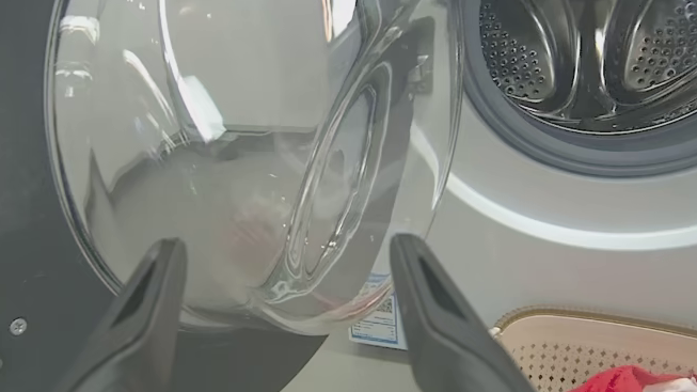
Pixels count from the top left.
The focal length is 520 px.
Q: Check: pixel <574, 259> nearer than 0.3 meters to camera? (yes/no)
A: No.
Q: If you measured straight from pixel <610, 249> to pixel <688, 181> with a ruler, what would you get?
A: 10.0 centimeters.
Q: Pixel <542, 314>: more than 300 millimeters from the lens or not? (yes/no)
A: Yes.
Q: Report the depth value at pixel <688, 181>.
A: 56.2 centimeters.
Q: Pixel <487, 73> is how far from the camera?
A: 55.4 centimeters.
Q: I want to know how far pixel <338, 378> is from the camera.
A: 64.8 centimeters.
